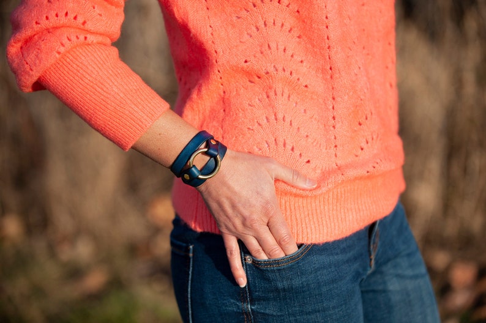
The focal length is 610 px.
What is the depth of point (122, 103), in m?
0.740
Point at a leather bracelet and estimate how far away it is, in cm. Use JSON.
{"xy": [191, 154], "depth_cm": 74.5}
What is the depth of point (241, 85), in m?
0.791
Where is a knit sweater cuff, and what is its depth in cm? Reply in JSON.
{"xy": [104, 92], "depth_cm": 73.8}
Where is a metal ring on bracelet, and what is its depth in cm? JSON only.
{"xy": [201, 175], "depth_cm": 74.6}
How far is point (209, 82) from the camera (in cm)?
79.9
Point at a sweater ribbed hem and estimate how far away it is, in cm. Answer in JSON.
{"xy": [311, 210], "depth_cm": 79.7}
